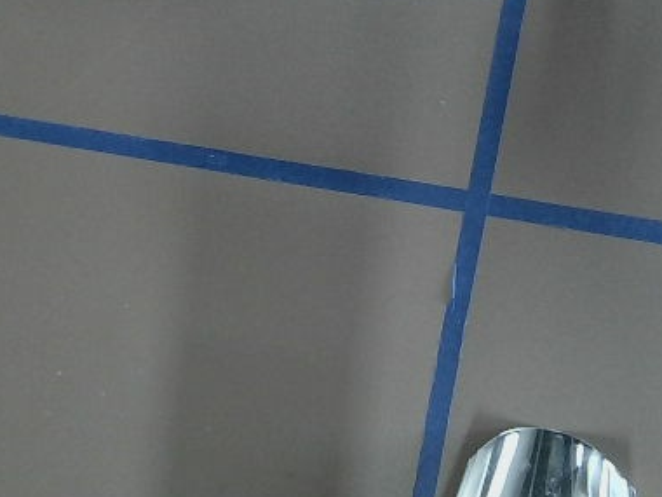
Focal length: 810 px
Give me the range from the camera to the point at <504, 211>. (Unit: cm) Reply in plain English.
I'd estimate 36.0 centimetres.
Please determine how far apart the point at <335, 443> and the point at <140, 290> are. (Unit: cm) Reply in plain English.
I'd say 11.7 centimetres.
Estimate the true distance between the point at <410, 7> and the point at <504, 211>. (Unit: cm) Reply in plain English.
The distance is about 10.1 centimetres.
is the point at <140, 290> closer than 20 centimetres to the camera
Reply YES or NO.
NO.
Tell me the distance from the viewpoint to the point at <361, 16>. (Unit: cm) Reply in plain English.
It's 36.8 centimetres away.
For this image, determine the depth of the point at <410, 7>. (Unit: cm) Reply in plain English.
The point at <410, 7> sits about 36.5 centimetres away.
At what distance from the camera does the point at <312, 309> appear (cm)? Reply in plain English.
Roughly 37.2 centimetres from the viewpoint.
